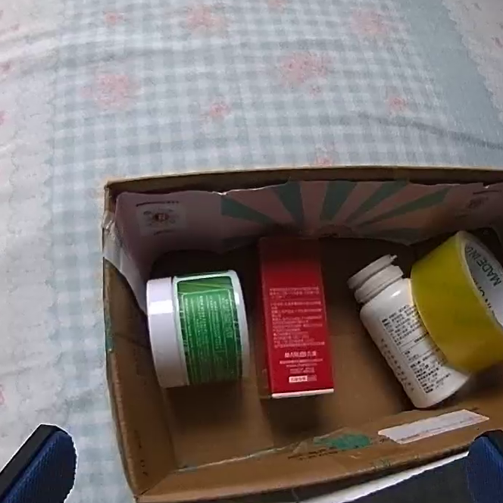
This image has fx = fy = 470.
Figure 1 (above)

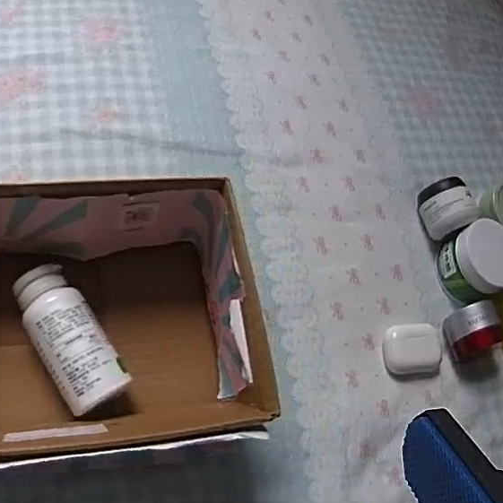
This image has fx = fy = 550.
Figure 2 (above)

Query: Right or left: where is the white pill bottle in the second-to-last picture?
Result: right
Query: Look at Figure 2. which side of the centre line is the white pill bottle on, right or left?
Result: left
